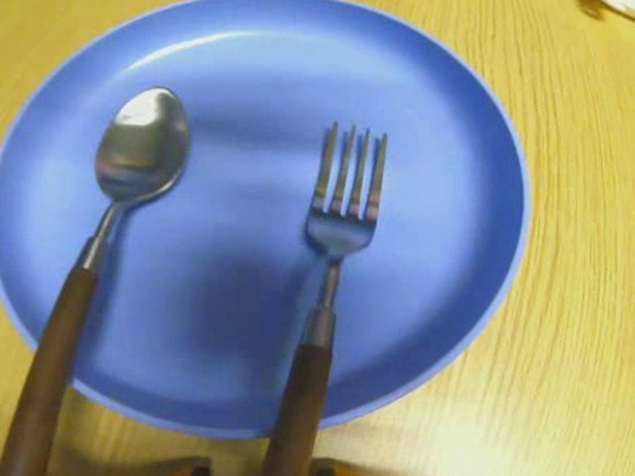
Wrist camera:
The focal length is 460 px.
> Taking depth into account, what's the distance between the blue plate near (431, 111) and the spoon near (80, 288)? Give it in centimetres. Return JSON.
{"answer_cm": 17.0}
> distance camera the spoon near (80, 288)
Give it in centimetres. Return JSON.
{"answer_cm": 14.2}
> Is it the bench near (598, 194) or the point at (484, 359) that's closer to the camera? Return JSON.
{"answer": "point at (484, 359)"}
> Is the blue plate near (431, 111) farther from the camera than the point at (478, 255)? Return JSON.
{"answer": true}
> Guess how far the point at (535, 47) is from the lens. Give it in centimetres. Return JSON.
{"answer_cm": 24.6}
